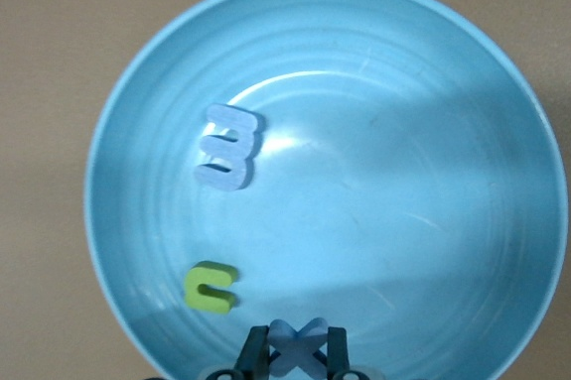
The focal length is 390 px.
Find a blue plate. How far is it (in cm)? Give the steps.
Position in the image: (417, 175)
Edges: (86, 172), (567, 196)
Apparent size = sqrt((567 - 86)^2 + (196 - 172)^2) = 482 px
Physical size ≈ 19.2 cm
Depth = focal length * physical size / apparent size = 390 * 19.2 / 482 = 15.5 cm
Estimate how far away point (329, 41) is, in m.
0.16
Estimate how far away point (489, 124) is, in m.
0.15
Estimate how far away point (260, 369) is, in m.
0.14
